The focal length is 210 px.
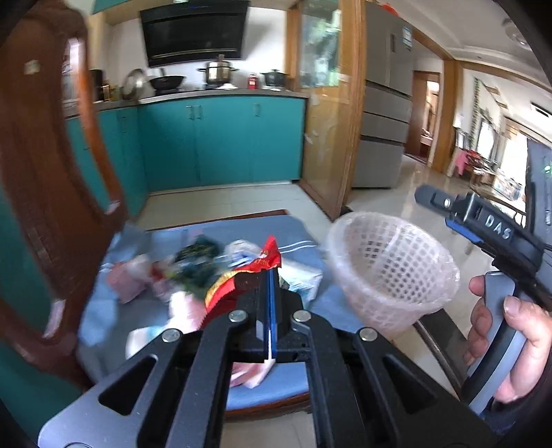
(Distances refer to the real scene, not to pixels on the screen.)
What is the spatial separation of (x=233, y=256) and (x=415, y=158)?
186.94 inches

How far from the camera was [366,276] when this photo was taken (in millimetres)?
497

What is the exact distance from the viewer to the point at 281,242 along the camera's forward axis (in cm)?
42.9

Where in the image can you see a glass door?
[324,114]

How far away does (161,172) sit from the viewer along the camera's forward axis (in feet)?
4.853

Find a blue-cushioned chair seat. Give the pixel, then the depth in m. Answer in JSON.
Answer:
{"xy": [293, 238], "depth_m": 0.439}

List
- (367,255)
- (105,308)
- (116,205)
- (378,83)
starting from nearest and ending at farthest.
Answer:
(105,308), (116,205), (367,255), (378,83)

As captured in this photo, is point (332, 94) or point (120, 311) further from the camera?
point (332, 94)

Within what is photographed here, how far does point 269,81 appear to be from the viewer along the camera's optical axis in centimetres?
163.0

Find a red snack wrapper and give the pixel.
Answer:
(226, 291)

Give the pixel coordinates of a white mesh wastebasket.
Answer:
(390,269)

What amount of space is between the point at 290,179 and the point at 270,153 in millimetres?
302

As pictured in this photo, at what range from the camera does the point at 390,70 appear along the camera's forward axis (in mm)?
1243

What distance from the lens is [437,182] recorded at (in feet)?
7.822

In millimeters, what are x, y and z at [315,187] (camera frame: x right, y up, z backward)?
(368, 262, -1579)

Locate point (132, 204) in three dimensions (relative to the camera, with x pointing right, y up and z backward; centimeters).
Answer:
(-86.8, 11.4, -116.4)

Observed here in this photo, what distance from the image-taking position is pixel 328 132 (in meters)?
1.276

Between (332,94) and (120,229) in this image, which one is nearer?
(120,229)

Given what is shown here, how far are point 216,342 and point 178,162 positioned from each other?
5.390 feet

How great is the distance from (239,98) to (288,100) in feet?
1.255

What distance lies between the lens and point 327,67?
1.125 m

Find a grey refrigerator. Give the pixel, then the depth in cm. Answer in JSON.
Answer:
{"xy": [386, 103], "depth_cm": 140.8}
